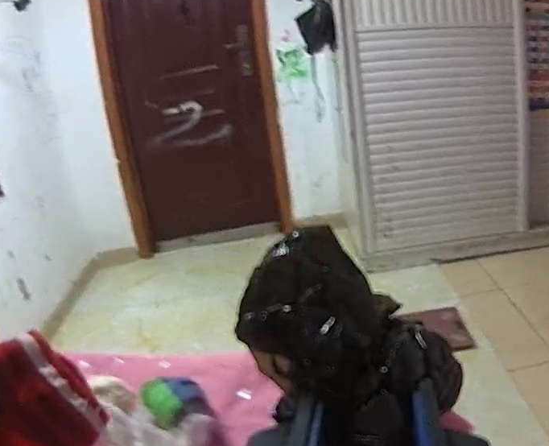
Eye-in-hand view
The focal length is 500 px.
[request] Say which is more distant from the camera: point 234,193 or point 541,244. Reply in plain English.
[reply] Point 234,193, it's more distant.
[request] What's the camera's distance to point 66,280? Reply in plain English.
[reply] It's 7.9 ft away.
[request] How far is point 542,187 from where the picture was taken? Reply in plain English.
[reply] Approximately 6.7 ft.
[request] Please tell me the depth of point 364,187 as seen from the camera. Reply in plain English.
[reply] That's 6.6 ft.
[request] Is point 229,170 more than 3.9 ft from where the picture was taken?
[reply] Yes
[request] I'd like the distance from the camera to point 325,68. Reply in plain English.
[reply] It's about 7.2 ft away.
